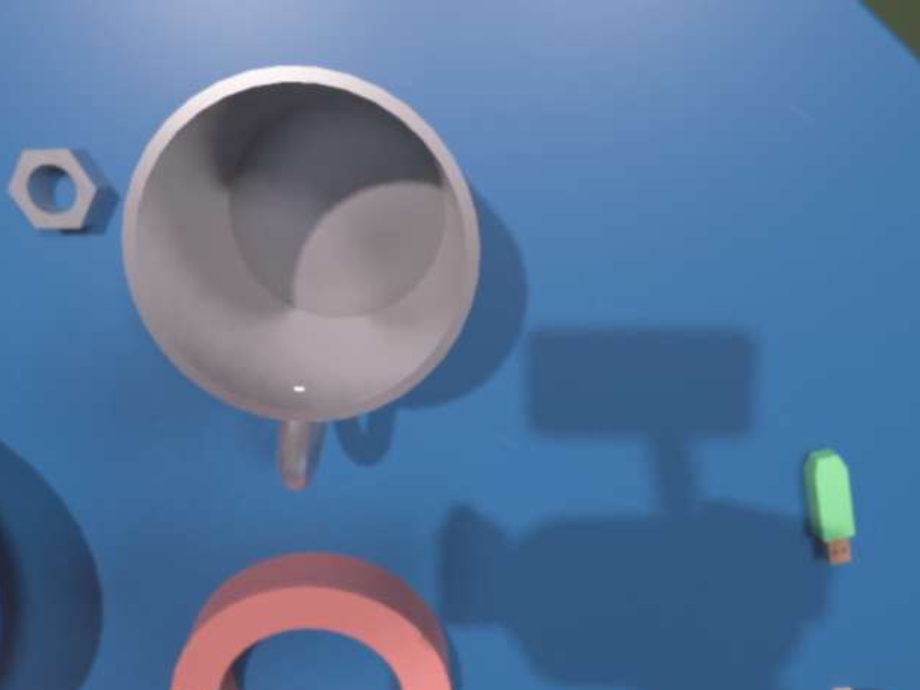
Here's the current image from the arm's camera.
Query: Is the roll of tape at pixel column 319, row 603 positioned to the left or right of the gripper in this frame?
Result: left
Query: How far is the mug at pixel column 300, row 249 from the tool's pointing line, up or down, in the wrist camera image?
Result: up: 1.2 in
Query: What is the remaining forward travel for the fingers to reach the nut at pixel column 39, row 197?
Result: 6.9 in
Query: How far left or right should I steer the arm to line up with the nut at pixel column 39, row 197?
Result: left: 5.8 in
